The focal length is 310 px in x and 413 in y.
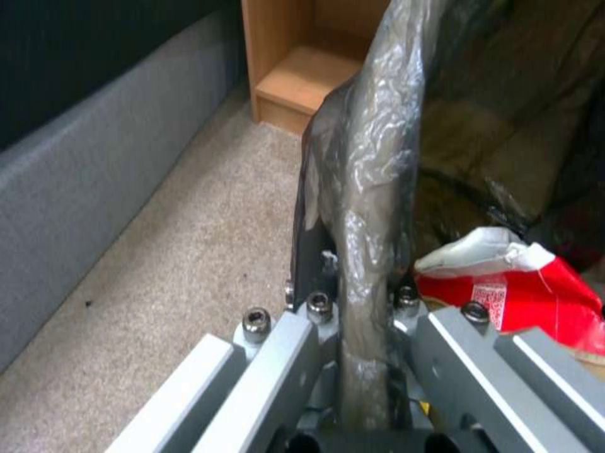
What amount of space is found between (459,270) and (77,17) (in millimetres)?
472

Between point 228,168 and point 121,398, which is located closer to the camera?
point 121,398

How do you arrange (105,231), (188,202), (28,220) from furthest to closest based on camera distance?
(188,202) → (105,231) → (28,220)

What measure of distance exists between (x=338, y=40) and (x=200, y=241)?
21.14 inches

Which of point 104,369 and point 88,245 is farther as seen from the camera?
point 88,245

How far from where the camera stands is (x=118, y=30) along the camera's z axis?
0.421 metres

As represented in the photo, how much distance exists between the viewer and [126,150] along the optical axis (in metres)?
0.492

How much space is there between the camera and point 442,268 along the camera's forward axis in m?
0.234

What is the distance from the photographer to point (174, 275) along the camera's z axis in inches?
19.68

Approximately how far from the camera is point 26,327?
418mm

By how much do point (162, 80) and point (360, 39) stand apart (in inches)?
20.07

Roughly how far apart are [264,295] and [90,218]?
11.00 inches

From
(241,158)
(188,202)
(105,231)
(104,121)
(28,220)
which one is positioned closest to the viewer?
(28,220)

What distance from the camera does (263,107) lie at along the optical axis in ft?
2.290

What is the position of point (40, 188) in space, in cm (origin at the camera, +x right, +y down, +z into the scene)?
(-33.1, -3.8, 38.3)

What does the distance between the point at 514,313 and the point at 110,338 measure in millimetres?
492

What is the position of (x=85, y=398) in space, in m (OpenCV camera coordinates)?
(-0.286, 0.168, 0.399)

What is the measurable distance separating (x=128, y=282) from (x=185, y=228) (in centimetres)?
11.2

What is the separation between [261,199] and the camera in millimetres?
585

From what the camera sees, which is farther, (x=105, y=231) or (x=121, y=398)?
(x=105, y=231)

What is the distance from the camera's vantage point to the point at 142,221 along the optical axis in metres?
0.556

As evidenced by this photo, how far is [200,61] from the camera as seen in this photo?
2.020ft

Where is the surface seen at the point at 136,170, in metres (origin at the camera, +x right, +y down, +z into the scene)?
(-0.286, -0.076, 0.525)
